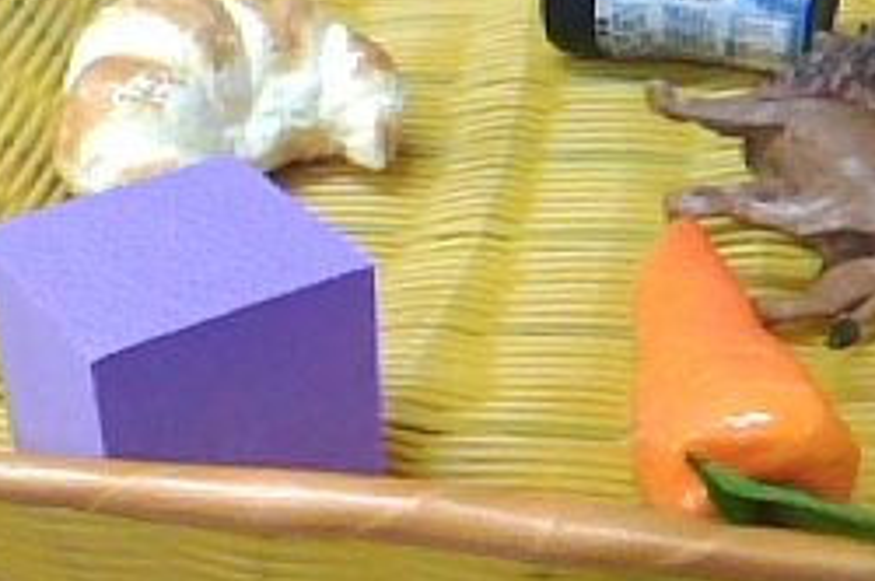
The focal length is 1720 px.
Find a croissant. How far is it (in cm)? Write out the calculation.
Location: (183, 75)
Endpoints: (65, 90), (393, 66)
Apparent size = sqrt((393 - 65)^2 + (90 - 66)^2) = 329 px
True size ≈ 9.2 cm
Depth = focal length * true size / apparent size = 1720 * 9.2 / 329 = 48.1 cm
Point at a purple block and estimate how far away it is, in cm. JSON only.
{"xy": [183, 313], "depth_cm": 31.4}
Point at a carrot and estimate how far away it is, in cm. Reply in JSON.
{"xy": [719, 390], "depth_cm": 32.3}
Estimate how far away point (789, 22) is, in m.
0.478
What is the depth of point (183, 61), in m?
0.454
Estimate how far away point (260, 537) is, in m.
0.277
